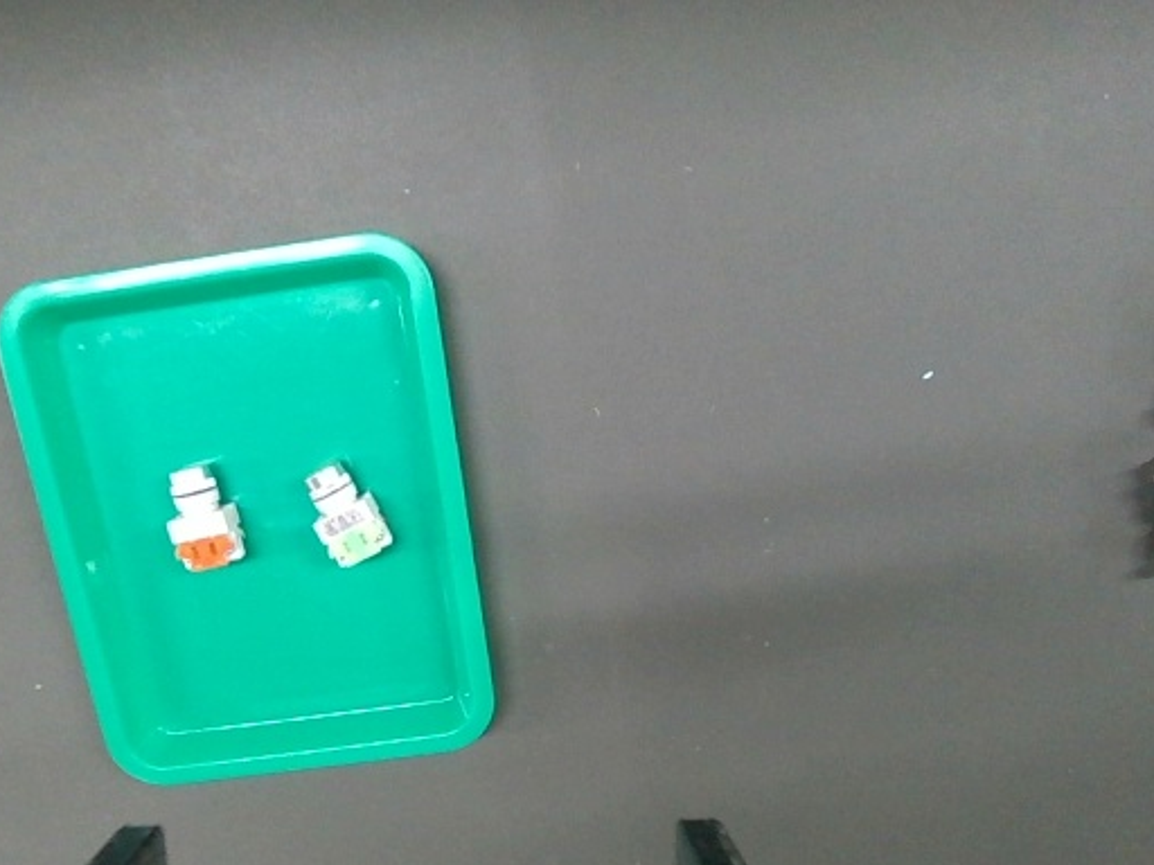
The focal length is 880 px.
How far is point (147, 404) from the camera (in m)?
0.554
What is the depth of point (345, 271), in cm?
52.5
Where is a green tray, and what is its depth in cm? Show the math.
Pixel: (271, 366)
Endpoints: (207, 259), (284, 769)
Size in pixels = √((284 − 207)² + (769 − 259)²) = 516 px
Real size ≈ 33.0 cm
Distance = focal length × real size ÷ size in pixels = 880 × 33.0 ÷ 516 = 56.3 cm
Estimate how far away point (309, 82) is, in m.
0.504
